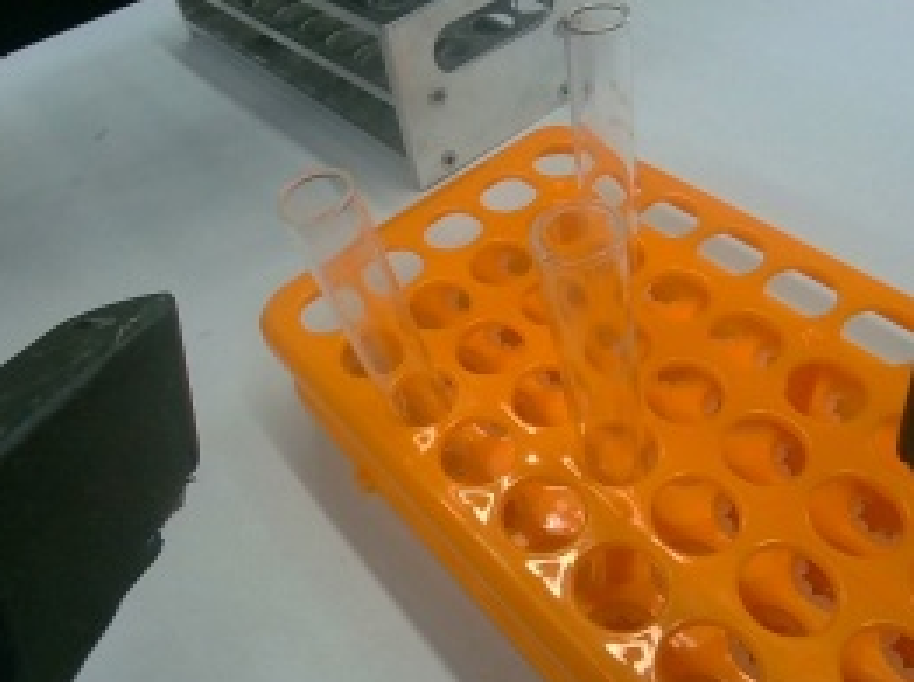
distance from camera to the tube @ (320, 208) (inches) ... 5.4
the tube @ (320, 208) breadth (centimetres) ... 1.3
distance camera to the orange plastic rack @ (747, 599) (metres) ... 0.147
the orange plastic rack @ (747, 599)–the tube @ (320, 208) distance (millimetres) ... 110
